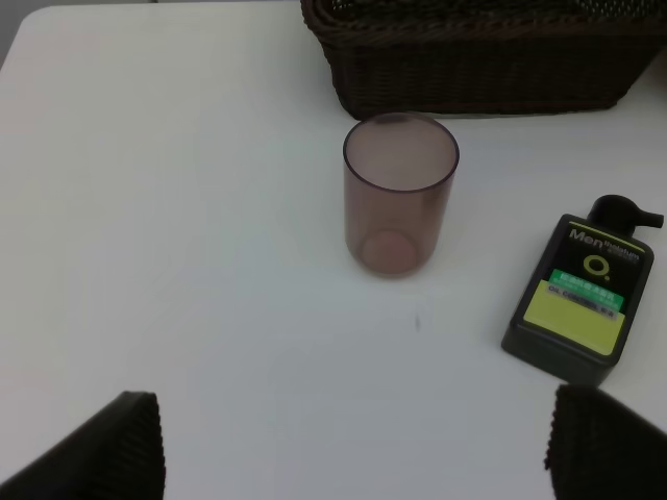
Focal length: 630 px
The spot at (x=366, y=408) — depth (centimetres)? Use a full sentence.
The range from the camera to the spot at (x=366, y=408) is 39.1 cm.
The spot at (x=485, y=109) is how far from the camera (centimetres)? Use a full sentence.
The distance between the camera and the spot at (x=485, y=109) comes out to 54.9 cm.
Of the spot at (x=447, y=479) and the spot at (x=522, y=110), which lies nearer to the camera? Use a full sentence.
Between the spot at (x=447, y=479) and the spot at (x=522, y=110), the one more in the foreground is the spot at (x=447, y=479).
Is the spot at (x=387, y=197) more than 20 cm from where the picture was taken?
yes
